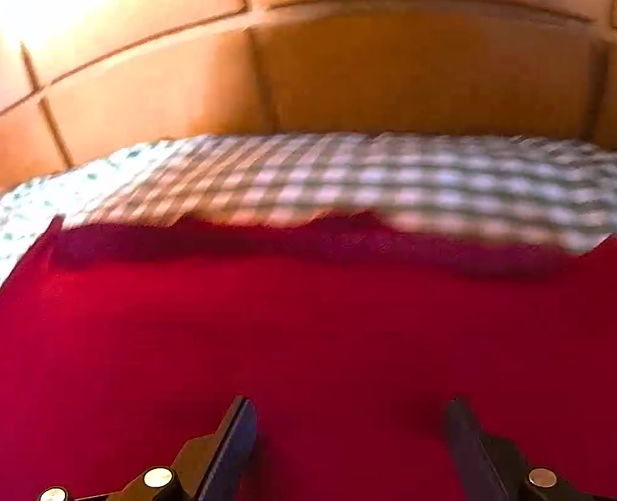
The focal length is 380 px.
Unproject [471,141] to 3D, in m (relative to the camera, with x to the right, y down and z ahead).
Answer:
(0.156, -0.113, 0.347)

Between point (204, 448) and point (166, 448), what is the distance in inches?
1.90

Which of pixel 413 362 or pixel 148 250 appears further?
pixel 148 250

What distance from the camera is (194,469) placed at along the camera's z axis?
0.076 meters

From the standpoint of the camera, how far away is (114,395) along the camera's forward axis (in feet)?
0.460

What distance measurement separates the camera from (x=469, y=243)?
185 mm

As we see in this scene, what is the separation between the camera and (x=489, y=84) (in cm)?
36.1

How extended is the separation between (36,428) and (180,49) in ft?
1.416

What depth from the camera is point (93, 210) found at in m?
0.355

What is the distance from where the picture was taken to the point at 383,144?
0.347 meters

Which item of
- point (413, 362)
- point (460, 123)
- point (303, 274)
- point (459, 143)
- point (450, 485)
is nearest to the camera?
point (450, 485)

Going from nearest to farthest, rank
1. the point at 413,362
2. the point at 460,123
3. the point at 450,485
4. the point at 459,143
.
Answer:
1. the point at 450,485
2. the point at 413,362
3. the point at 459,143
4. the point at 460,123

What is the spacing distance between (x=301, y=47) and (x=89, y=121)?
1.123 feet

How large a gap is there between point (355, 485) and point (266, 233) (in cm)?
14.3

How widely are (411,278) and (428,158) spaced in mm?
165

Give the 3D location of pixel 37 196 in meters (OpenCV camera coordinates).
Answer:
(-0.412, -0.099, 0.477)

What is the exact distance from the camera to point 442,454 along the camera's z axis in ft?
0.340

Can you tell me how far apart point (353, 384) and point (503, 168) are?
0.237 meters

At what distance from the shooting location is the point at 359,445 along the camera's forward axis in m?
0.112

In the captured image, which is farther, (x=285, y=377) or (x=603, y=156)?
(x=603, y=156)

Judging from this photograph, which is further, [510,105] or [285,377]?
[510,105]

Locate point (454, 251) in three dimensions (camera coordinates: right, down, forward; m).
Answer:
(0.072, -0.001, 0.181)

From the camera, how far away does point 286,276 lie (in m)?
0.185
